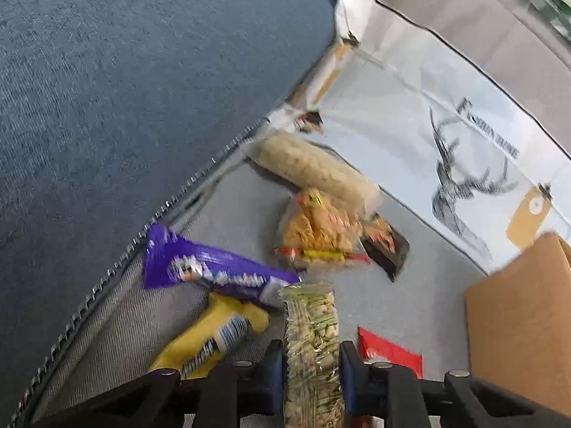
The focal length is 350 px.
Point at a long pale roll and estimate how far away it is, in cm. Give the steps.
Pixel: (318, 167)
Edges: (262, 141), (379, 204)
Size in pixels = √((379 - 262)² + (204 - 141)²) = 133 px
True size ≈ 12.0 cm
Distance from the camera = focal length × true size / size in pixels = 350 × 12.0 / 133 = 31.6 cm
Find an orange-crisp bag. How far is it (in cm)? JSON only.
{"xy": [318, 227], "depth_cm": 24.4}
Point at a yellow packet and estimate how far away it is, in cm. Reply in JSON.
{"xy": [214, 331], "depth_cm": 18.0}
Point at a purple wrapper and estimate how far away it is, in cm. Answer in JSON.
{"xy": [210, 270], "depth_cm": 19.4}
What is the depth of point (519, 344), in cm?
29.0
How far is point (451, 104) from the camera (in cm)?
47.0
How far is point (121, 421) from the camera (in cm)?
6.4
